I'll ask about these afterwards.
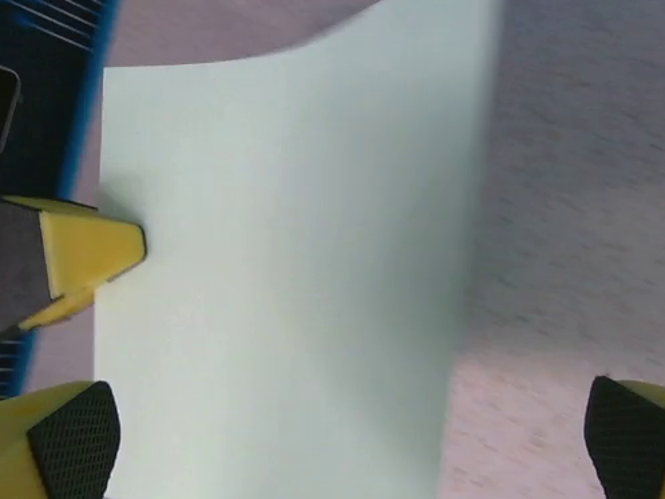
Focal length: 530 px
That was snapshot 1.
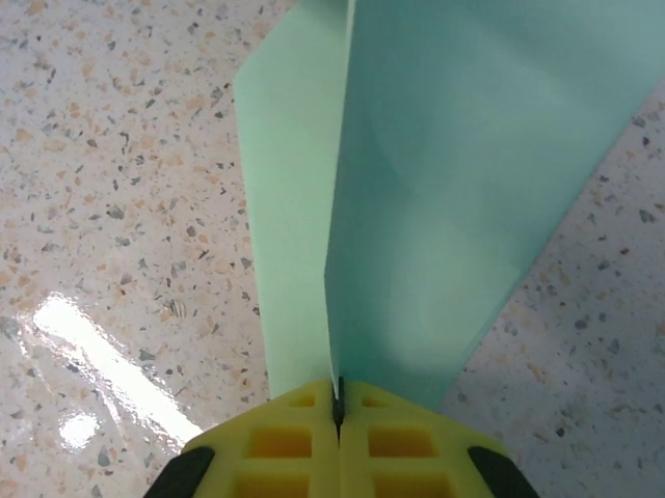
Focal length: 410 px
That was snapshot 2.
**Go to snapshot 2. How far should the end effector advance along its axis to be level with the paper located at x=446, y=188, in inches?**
Around 1.4 in to go.

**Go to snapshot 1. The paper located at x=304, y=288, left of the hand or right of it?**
That's left.

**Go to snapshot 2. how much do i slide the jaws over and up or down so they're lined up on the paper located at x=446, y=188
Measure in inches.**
1.1 in right and 1.6 in up in the gripper's own frame.

